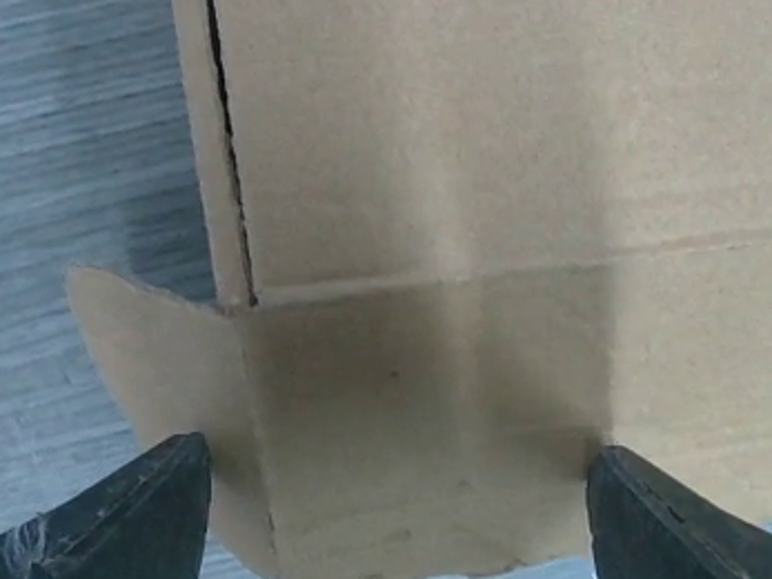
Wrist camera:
> What is the fingertip distance to the cardboard at (681, 139)? Reply in plain English.
About 7.1 cm straight-line.
